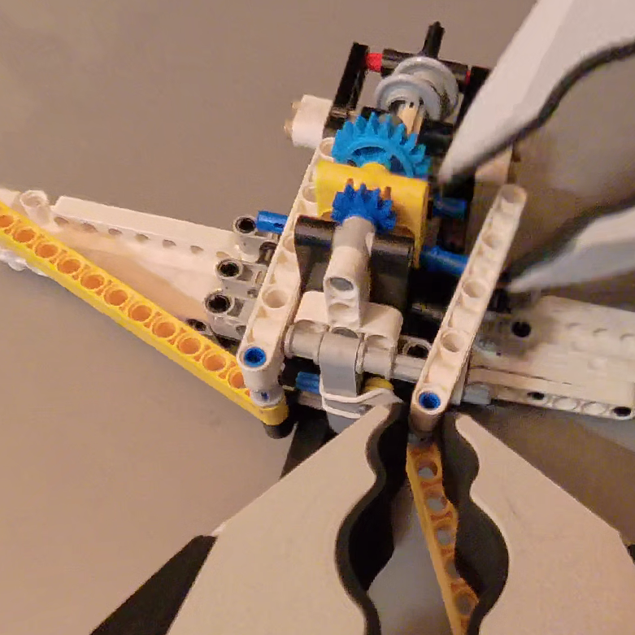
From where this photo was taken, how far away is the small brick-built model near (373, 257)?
0.148 metres
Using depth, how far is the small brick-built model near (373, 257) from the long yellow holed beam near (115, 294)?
0.078 metres
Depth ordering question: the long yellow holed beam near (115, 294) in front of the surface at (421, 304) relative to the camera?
nope
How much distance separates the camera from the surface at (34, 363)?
0.208 metres
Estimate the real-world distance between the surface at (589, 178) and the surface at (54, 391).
0.180 metres
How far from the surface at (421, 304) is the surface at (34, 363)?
0.117 metres
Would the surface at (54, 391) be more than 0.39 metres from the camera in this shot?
nope
